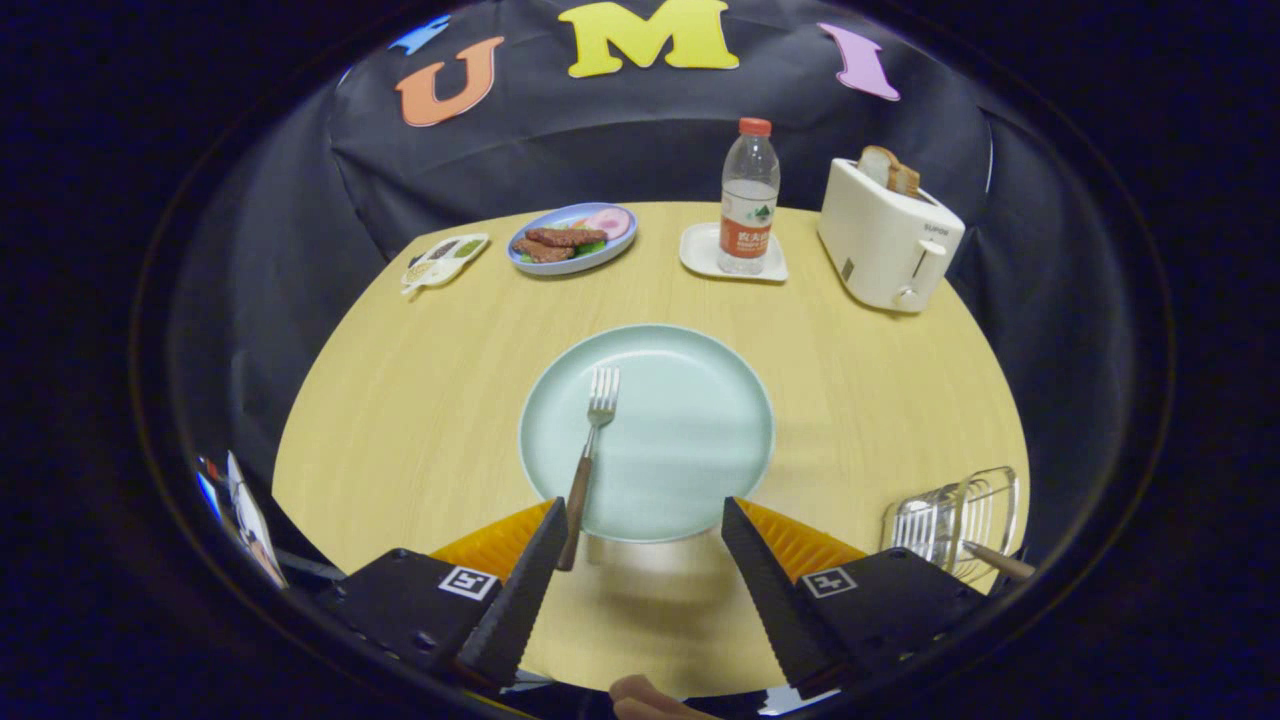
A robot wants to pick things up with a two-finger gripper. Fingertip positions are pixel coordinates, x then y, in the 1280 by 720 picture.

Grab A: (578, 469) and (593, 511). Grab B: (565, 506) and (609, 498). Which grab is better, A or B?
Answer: B

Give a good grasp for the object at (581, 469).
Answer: [[565, 487], [606, 490]]

